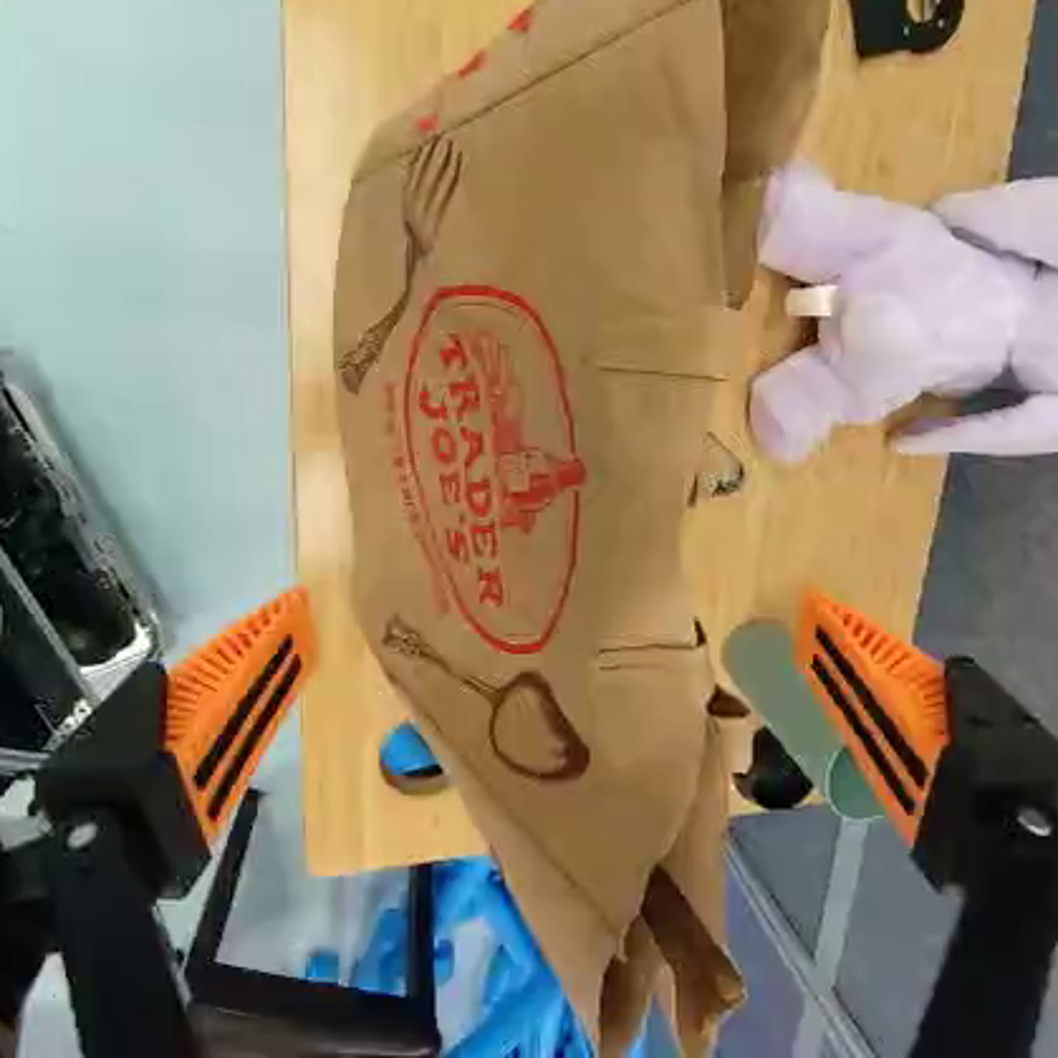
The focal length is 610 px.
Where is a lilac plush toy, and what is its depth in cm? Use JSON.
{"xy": [1036, 286], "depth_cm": 42.7}
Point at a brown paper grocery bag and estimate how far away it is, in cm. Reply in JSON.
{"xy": [549, 248], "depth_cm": 22.1}
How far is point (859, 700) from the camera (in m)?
0.14
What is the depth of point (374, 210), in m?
0.31
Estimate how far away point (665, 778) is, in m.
0.21
